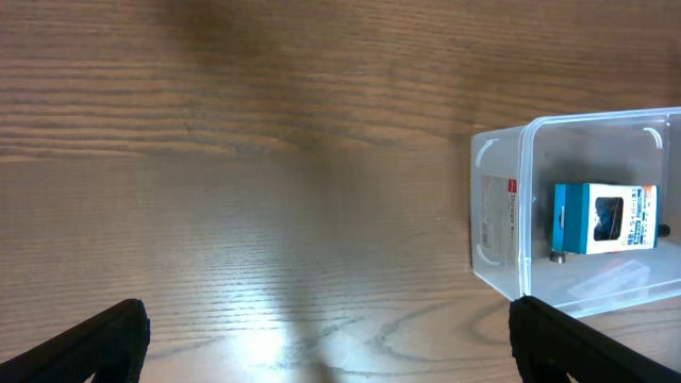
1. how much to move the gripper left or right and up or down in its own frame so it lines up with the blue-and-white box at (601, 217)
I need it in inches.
11 in to the right, then 5 in down.
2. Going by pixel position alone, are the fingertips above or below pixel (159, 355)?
Above.
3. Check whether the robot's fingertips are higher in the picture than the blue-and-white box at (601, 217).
No.
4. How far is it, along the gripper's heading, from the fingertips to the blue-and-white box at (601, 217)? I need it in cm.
25 cm.
